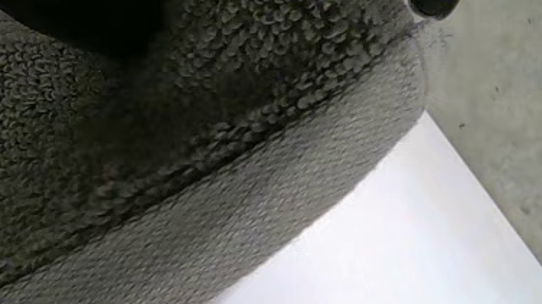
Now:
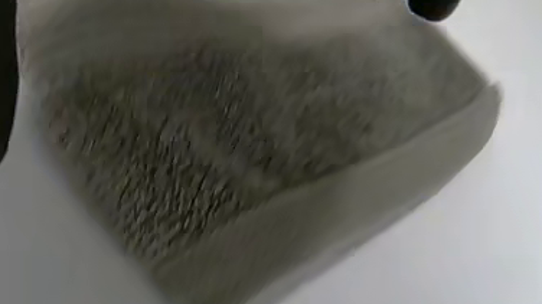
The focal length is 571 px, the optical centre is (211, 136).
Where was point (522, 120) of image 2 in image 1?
[306, 263]
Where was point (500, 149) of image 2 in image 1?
[267, 300]
